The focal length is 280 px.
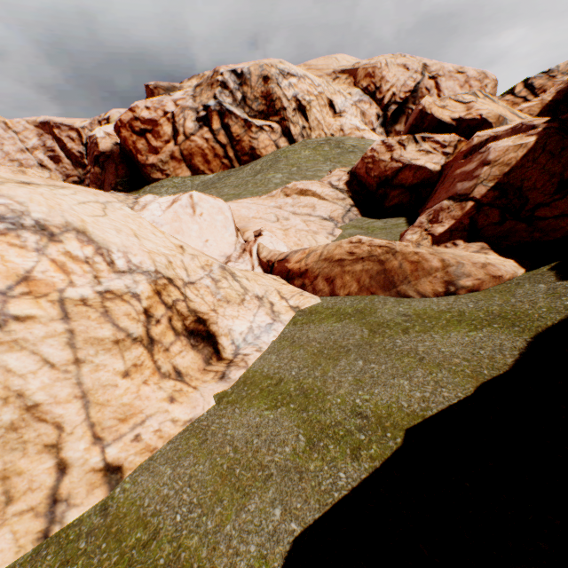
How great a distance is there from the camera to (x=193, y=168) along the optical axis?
4156 centimetres

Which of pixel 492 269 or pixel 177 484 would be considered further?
pixel 492 269

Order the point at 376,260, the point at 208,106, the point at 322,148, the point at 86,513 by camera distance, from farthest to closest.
the point at 208,106, the point at 322,148, the point at 376,260, the point at 86,513

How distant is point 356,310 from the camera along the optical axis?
7.81 metres

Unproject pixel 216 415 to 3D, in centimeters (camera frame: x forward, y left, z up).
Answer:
(557, 133, -258)

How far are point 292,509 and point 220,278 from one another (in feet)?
18.4

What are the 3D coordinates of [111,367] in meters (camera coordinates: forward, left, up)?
(5.17, 3.14, -1.53)

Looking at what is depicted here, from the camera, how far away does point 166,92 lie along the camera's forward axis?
56.6 metres

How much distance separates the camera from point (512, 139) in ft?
35.8

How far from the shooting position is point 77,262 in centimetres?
537

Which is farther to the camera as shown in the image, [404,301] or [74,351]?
[404,301]

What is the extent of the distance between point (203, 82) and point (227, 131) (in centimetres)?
1011

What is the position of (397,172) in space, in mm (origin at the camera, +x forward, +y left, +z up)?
(16594, -6612, 6508)

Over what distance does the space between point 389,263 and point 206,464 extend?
22.0ft

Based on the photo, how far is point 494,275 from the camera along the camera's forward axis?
678cm

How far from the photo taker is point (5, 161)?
57125 millimetres

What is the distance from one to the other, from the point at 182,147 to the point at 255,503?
45.4 meters

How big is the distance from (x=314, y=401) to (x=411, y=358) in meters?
2.05

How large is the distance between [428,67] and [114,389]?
72.0 meters

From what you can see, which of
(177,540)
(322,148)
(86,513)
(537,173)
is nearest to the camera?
(177,540)

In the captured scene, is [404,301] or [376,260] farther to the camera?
[376,260]

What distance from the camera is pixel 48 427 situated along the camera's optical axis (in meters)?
4.53

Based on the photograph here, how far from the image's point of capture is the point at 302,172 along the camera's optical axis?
28.1 meters
